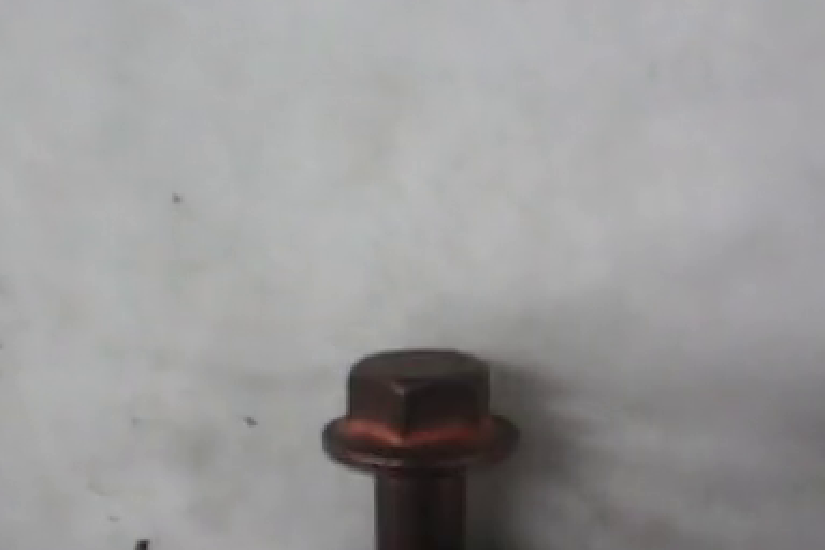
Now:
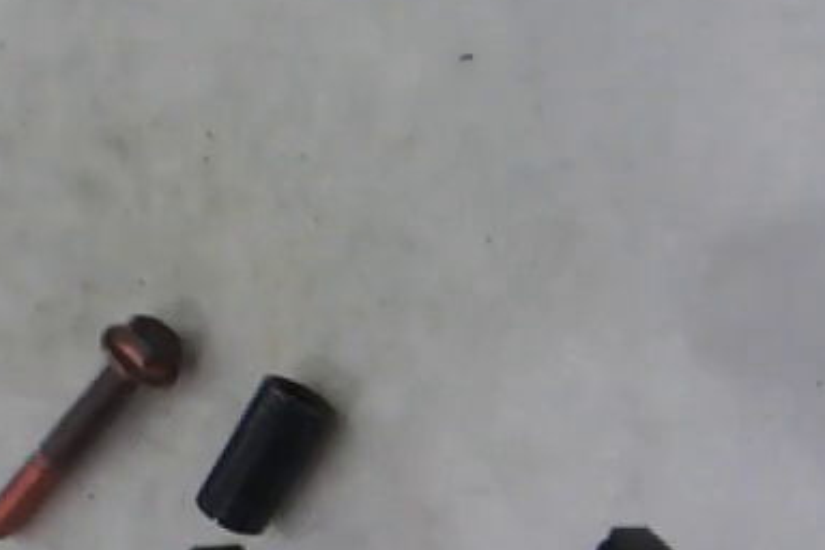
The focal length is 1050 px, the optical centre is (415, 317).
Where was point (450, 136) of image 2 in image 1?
out of view
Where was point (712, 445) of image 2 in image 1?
out of view
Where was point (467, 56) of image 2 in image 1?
out of view
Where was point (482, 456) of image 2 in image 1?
out of view
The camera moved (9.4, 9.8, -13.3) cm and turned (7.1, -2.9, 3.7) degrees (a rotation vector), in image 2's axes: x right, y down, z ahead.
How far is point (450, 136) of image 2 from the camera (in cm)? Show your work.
Match in image 1: out of view, so can't triangulate
Estimated depth: about 22.0 cm
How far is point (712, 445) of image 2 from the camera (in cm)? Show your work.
Match in image 1: out of view, so can't triangulate
Estimated depth: about 19.9 cm
